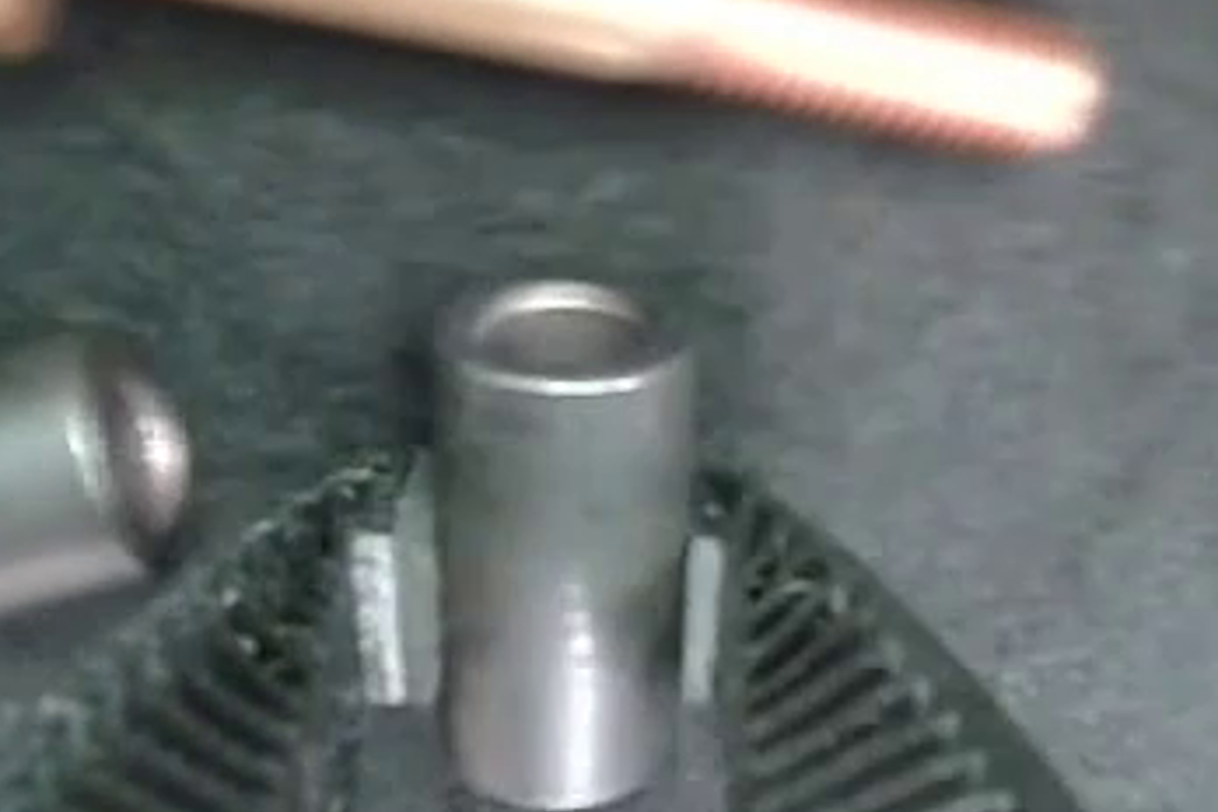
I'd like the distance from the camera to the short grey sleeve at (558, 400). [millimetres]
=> around 111mm
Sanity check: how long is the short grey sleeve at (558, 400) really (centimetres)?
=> around 4.1cm
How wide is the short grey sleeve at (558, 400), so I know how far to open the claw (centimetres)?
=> around 1.9cm
